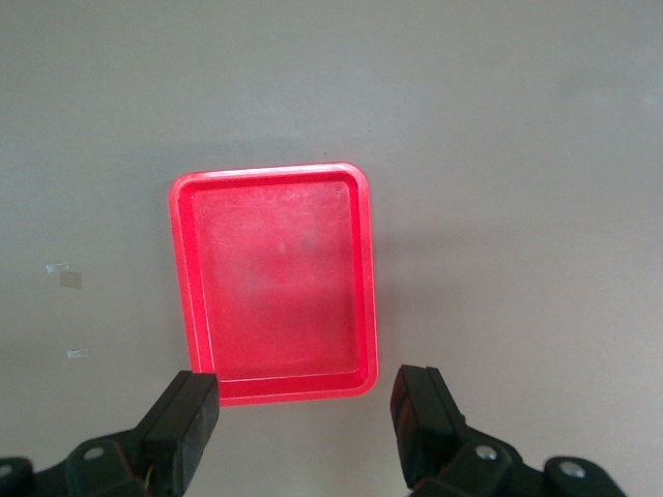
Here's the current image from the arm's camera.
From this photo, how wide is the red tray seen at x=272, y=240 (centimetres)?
Something like 26 cm.
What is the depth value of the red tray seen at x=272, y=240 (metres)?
Around 0.57 m.
